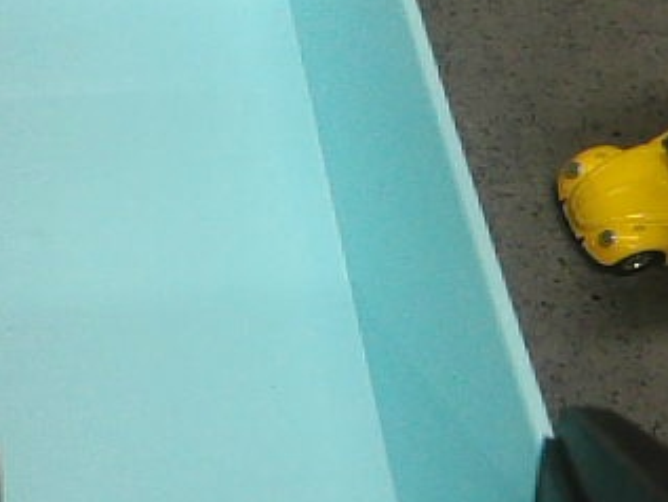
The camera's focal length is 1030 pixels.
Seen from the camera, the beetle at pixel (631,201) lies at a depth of 0.361 metres.
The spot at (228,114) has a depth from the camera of 0.394 metres.
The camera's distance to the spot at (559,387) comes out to 0.352 metres.
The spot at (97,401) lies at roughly 0.321 metres from the camera.
